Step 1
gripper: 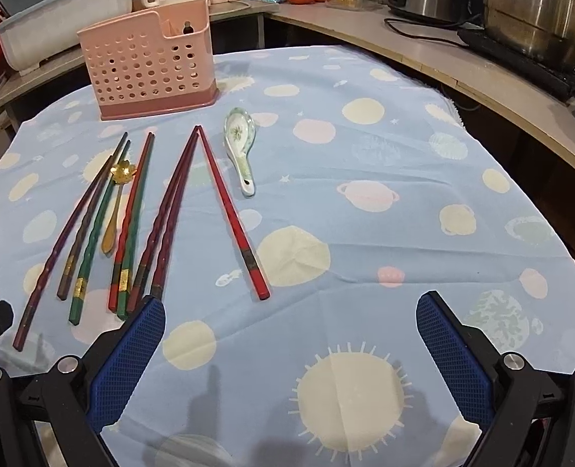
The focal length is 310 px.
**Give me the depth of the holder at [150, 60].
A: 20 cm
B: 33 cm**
B

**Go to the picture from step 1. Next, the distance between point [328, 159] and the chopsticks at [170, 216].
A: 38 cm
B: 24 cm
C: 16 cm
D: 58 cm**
C

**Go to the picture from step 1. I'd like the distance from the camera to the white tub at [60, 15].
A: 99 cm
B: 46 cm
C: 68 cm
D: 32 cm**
B

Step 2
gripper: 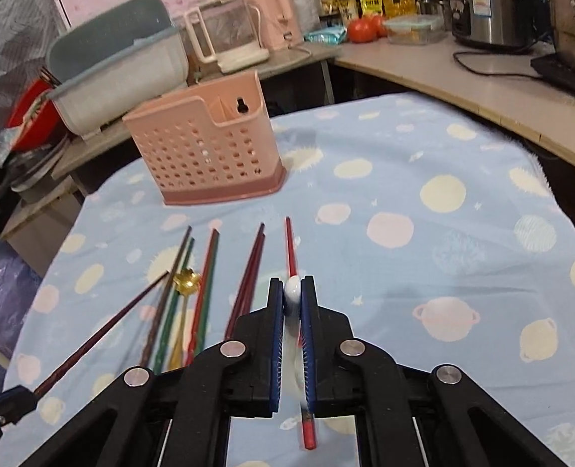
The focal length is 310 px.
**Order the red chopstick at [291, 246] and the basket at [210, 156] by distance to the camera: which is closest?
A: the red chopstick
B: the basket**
A

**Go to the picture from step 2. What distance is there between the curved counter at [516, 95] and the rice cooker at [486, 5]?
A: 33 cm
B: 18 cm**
A

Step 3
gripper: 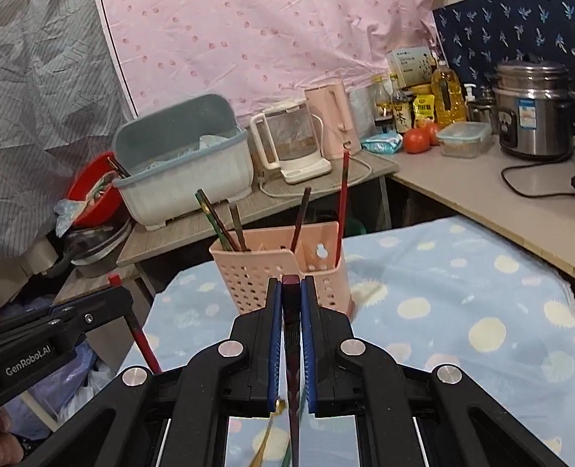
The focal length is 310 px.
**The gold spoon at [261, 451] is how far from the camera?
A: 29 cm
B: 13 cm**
A

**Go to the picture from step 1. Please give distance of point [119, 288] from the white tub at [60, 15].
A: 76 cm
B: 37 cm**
A

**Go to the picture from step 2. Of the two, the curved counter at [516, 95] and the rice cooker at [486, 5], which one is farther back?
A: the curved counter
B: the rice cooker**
B

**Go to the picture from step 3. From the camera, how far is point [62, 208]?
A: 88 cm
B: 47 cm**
A

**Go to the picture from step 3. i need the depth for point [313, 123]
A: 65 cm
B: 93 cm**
B

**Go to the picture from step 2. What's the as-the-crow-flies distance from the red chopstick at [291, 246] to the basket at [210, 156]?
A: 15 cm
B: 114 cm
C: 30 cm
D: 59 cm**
A

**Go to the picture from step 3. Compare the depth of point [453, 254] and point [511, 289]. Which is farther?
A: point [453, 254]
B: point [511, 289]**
A

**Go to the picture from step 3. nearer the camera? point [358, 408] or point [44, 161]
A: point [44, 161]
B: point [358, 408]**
B

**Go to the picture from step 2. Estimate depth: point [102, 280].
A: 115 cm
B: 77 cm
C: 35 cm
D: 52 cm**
C

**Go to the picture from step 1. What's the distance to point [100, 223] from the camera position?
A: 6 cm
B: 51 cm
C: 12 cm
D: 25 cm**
D

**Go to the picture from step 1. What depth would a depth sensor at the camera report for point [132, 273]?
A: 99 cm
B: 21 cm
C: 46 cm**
B

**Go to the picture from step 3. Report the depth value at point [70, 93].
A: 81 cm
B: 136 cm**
A

